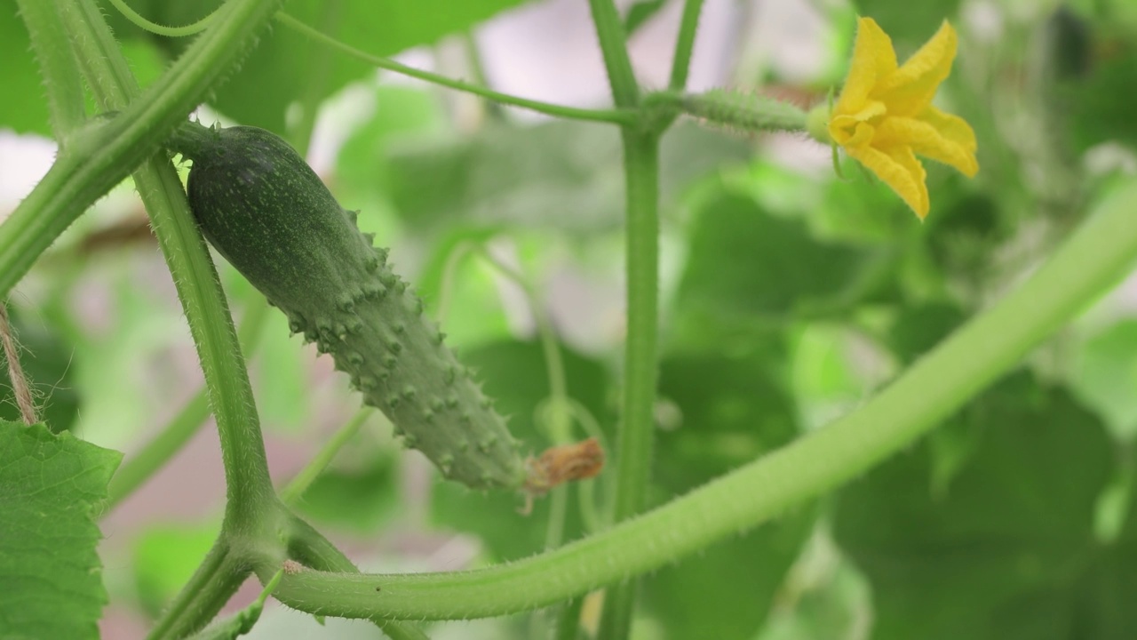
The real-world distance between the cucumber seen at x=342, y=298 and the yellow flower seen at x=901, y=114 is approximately 0.11 m.
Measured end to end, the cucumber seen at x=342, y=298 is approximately 0.09 m.
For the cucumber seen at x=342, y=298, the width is 0.02 m.
